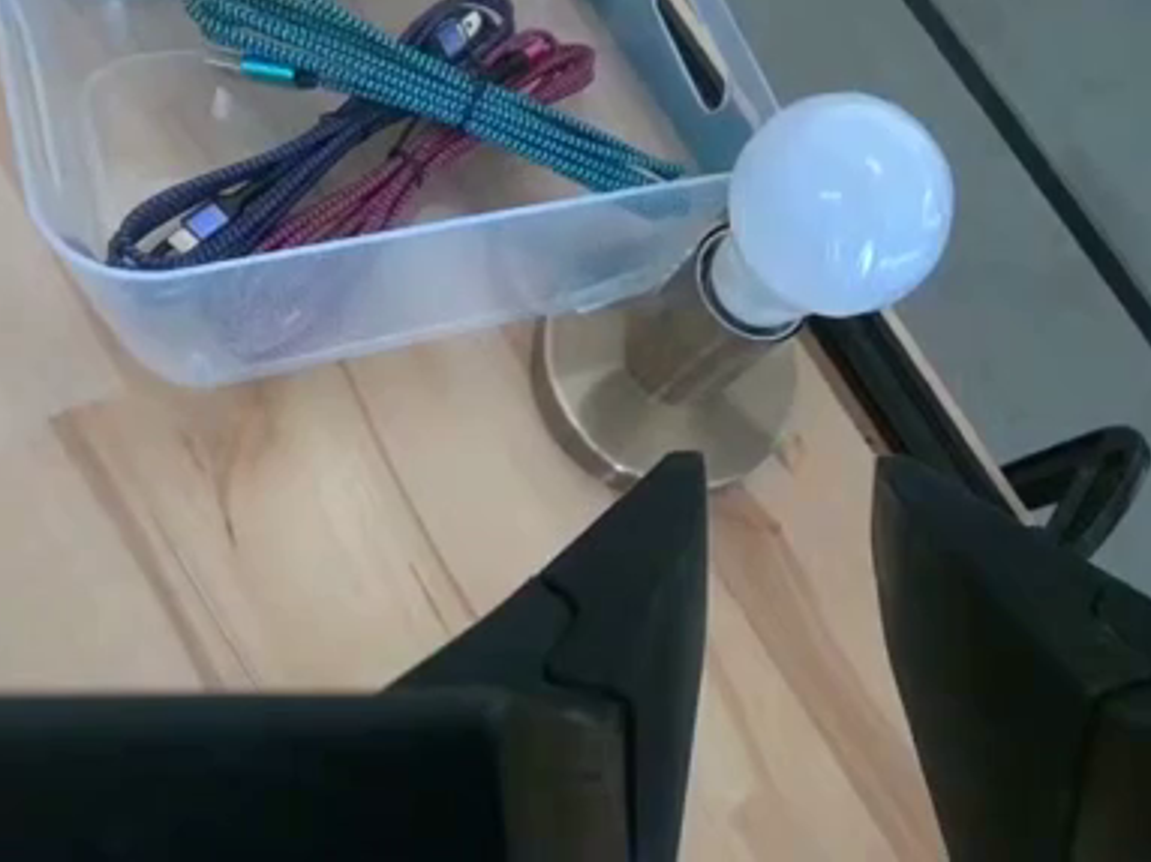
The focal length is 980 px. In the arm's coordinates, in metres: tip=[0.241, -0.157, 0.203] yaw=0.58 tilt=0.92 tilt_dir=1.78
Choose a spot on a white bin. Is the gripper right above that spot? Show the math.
White bin: pixel (527, 247)
Going straight down, the gripper lands at: (417, 700)
Offset right in the image ≈ 0.001 m
Offset up in the image ≈ 0.111 m
Image right, in the arm's axes = (cos(yaw), sin(yaw)) = (cos(0.58), sin(0.58)) = (0.836, 0.548)
Image up, in the arm's axes = (-sin(yaw), cos(yaw)) = (-0.548, 0.836)
Move = offset right × image right + offset up × image up = 0.001 × (0.836, 0.548) + 0.111 × (-0.548, 0.836) = (-0.060, 0.093) m
Target = tip + move = (0.241, -0.157) + (-0.060, 0.093) = (0.181, -0.064) m
Length of the move = √((-0.060)² + 0.093²) = 0.111 m
Lined up (within 0.02 m)? 0.111 ≥ 0.02, so no
